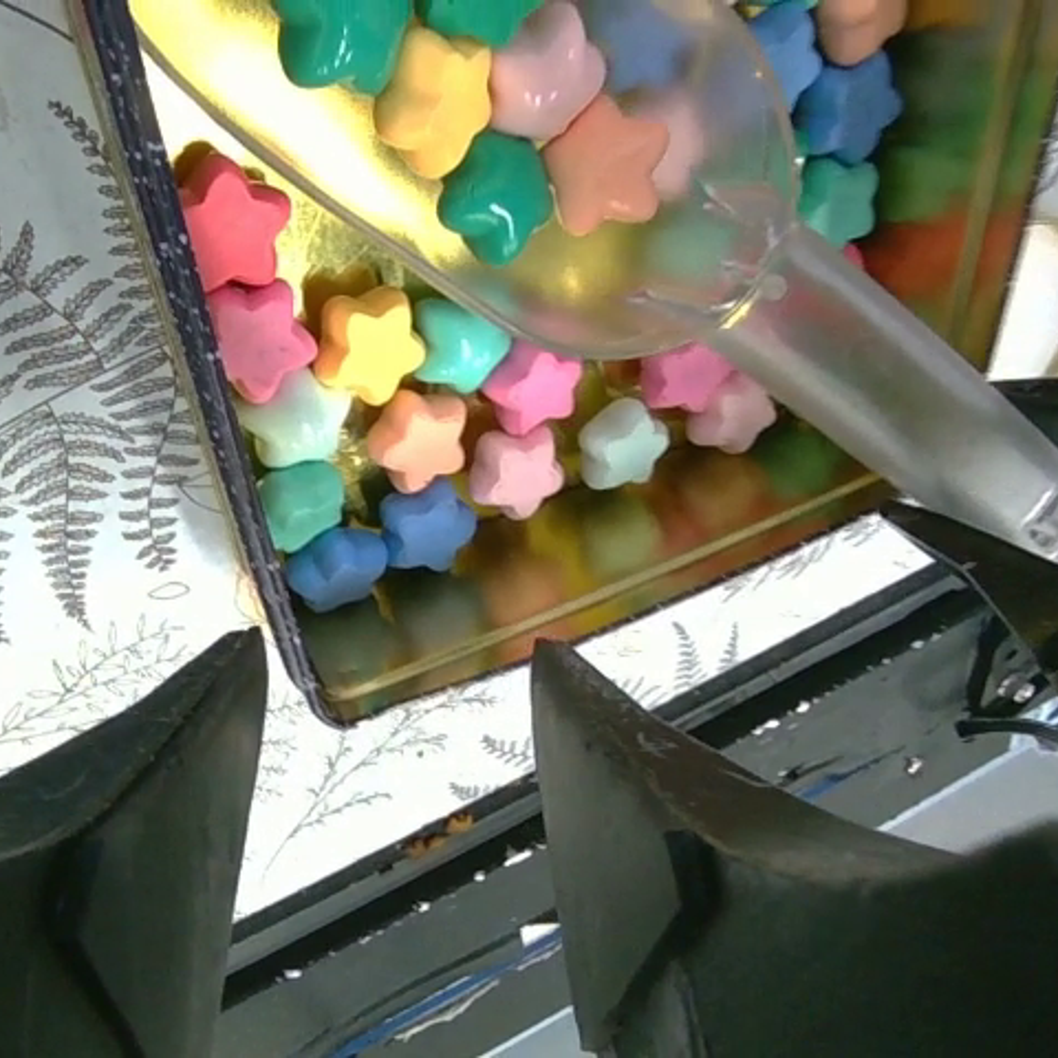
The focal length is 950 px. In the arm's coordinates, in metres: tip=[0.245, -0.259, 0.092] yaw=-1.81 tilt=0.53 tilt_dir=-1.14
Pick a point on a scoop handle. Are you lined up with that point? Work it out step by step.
Scoop handle: pixel (821, 336)
Spot straight below the gripper: (269, 483)
Error right in the picture ≈ 0.082 m
Error up in the picture ≈ 0.040 m
Picture right, in the arm's axes = (cos(yaw), sin(yaw)) = (cos(-1.81), sin(-1.81)) = (-0.237, -0.972)
Picture up, in the arm's axes = (-sin(yaw), cos(yaw)) = (0.972, -0.237)
Move = error right · picture right + error up · picture up = 0.082 · (-0.237, -0.972) + 0.040 · (0.972, -0.237) = (0.019, -0.089) m
Goal = tip + move = (0.245, -0.259) + (0.019, -0.089) = (0.264, -0.348) m
Distance to move = √(0.019² + (-0.089)²) = 0.091 m
Lined up (within 0.02 m)? 0.091 ≥ 0.02, so no
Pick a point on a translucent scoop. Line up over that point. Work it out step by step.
Translucent scoop: pixel (717, 274)
Spot straight below the gripper: (269, 483)
Error right in the picture ≈ 0.064 m
Error up in the picture ≈ 0.051 m
Picture right, in the arm's axes = (cos(yaw), sin(yaw)) = (cos(-1.81), sin(-1.81)) = (-0.237, -0.972)
Picture up, in the arm's axes = (-sin(yaw), cos(yaw)) = (0.972, -0.237)
Move = error right · picture right + error up · picture up = 0.064 · (-0.237, -0.972) + 0.051 · (0.972, -0.237) = (0.034, -0.074) m
Goal = tip + move = (0.245, -0.259) + (0.034, -0.074) = (0.279, -0.333) m
Distance to move = √(0.034² + (-0.074)²) = 0.081 m
Already lined up (within 0.02 m)? 0.081 ≥ 0.02, so no
